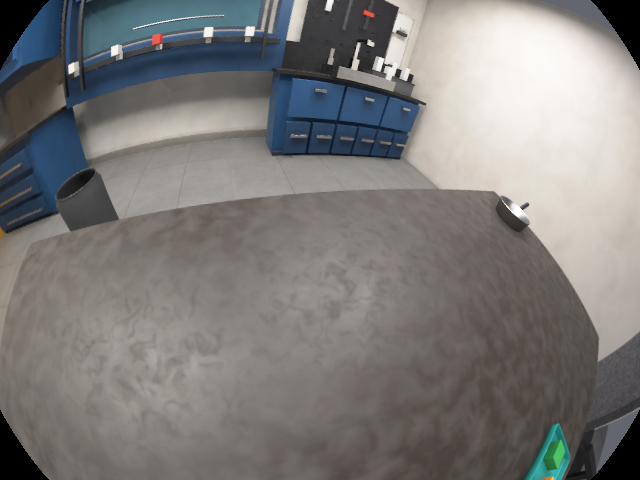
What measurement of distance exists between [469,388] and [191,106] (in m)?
3.090

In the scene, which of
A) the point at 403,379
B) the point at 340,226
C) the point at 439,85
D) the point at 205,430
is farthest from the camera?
the point at 439,85

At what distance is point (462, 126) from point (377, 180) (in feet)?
4.434

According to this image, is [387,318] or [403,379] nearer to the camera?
[403,379]

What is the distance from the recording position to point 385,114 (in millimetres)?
2247

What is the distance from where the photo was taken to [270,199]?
447mm

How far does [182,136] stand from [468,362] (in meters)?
3.148

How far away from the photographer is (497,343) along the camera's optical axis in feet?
0.958

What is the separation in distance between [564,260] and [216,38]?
3.791 meters

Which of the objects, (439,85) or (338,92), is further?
(439,85)

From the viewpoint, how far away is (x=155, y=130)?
1.937 metres

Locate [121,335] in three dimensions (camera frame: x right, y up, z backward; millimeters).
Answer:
(-276, -133, -193)

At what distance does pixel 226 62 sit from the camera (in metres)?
1.473

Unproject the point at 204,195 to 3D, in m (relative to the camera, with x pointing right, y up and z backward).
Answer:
(-0.953, 0.367, -1.604)

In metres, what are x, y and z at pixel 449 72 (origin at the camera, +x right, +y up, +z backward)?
(1.675, 2.166, -1.878)

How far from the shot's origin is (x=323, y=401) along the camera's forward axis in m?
0.210

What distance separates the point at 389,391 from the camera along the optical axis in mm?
228

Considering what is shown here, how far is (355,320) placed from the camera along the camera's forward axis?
29.6 centimetres

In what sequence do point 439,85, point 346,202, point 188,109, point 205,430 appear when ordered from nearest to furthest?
point 205,430, point 346,202, point 188,109, point 439,85

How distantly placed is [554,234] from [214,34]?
3.728 metres

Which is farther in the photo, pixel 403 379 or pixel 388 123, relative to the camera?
pixel 388 123

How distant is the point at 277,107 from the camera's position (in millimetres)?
1903

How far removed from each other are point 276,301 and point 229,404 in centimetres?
15.5
